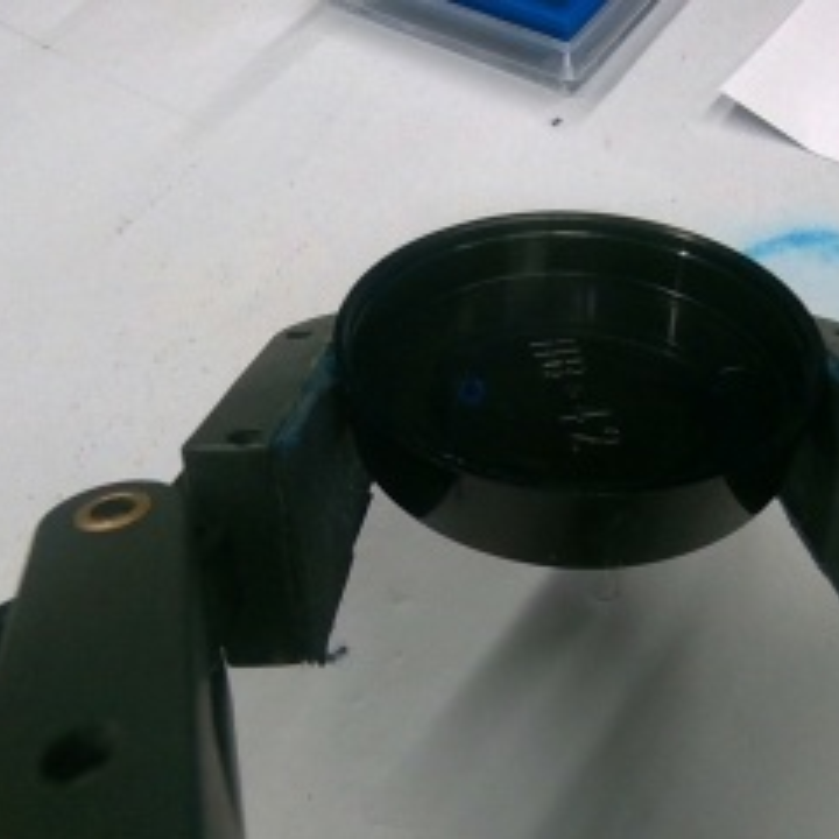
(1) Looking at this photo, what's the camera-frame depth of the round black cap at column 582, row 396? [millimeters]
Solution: 93
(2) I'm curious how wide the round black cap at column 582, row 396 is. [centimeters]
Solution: 4.9
